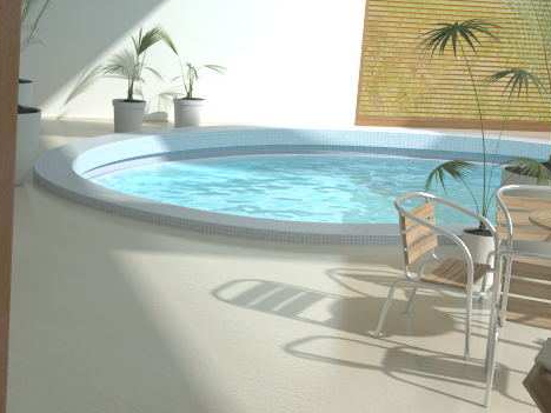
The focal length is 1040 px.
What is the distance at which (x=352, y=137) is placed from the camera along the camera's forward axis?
44.4 feet

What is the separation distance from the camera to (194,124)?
1301 cm

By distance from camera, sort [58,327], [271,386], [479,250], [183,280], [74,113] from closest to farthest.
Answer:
1. [271,386]
2. [58,327]
3. [183,280]
4. [479,250]
5. [74,113]

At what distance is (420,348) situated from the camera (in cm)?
559

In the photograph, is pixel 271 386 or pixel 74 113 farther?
pixel 74 113

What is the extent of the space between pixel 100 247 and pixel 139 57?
6.60 m

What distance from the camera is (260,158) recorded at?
12821 millimetres

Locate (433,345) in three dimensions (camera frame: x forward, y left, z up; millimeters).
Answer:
(5665, -824, -727)

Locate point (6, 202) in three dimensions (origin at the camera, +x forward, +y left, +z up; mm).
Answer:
(2811, 737, 8)

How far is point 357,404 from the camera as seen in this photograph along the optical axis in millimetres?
4766

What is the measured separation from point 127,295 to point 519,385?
86.1 inches

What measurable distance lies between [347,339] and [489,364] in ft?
3.08

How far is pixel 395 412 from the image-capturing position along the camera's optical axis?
4.72 m

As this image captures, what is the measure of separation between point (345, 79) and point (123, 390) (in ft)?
32.7

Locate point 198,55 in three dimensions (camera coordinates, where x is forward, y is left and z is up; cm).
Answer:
(1344, 100, 195)

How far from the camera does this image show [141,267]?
6614 millimetres

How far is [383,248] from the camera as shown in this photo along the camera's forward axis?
7675 millimetres

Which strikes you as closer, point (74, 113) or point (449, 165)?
point (449, 165)

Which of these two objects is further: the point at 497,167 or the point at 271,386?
the point at 497,167

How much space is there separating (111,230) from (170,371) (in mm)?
2748

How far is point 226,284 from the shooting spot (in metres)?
6.42

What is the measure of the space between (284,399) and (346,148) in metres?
9.10

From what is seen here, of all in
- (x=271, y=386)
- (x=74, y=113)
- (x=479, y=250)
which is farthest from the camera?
(x=74, y=113)
